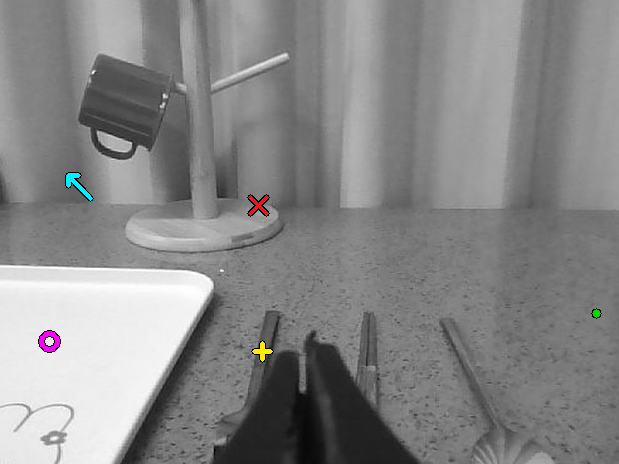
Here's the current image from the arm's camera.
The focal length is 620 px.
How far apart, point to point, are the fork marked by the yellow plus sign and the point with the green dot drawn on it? ~22.8 cm
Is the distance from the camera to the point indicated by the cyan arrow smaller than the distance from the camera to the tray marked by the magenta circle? no
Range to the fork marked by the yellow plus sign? ~37.0 cm
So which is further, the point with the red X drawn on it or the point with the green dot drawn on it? the point with the red X drawn on it
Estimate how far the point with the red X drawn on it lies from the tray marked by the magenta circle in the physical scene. ~29.3 cm
